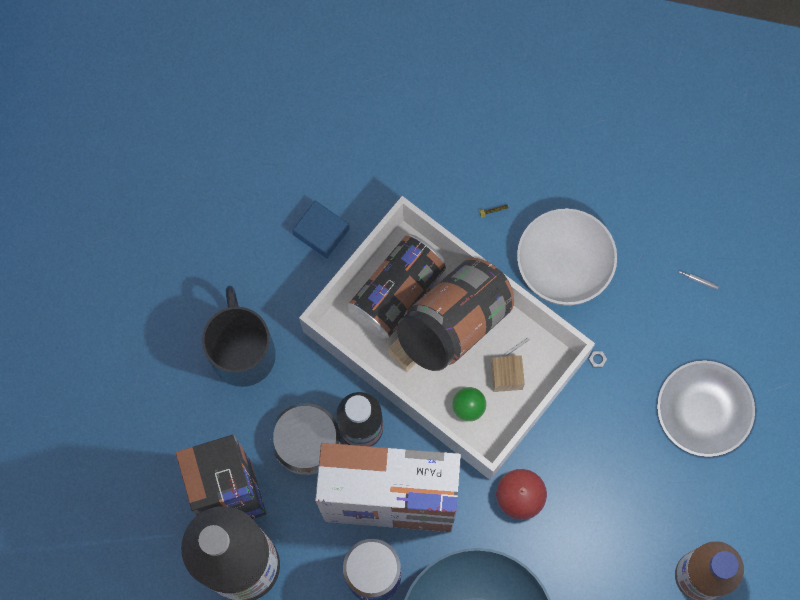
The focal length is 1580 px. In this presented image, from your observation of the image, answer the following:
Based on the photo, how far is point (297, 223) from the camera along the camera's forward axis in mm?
2009

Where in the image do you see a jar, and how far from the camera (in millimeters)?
(455,314), 1864 millimeters

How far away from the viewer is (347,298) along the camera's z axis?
200.7 centimetres

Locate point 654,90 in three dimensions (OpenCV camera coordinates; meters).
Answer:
(0.334, -0.275, 2.077)

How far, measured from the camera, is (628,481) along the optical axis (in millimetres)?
1950

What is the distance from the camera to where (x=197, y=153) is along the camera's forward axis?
205.9cm

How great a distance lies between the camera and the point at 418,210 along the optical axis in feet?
6.430

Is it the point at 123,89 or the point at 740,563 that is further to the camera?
the point at 123,89

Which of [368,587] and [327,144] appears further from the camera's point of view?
[327,144]

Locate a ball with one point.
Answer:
[469,404]

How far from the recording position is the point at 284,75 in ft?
6.842

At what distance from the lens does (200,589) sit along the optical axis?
6.303 feet

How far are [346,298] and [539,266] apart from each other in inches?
9.80

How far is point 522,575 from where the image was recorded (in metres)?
1.884

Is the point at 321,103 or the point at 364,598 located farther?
the point at 321,103

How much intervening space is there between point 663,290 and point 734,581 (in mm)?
396

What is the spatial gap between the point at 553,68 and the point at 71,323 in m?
0.708

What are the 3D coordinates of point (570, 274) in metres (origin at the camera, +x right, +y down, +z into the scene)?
(0.217, -0.032, 2.012)

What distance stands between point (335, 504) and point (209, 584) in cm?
16.6
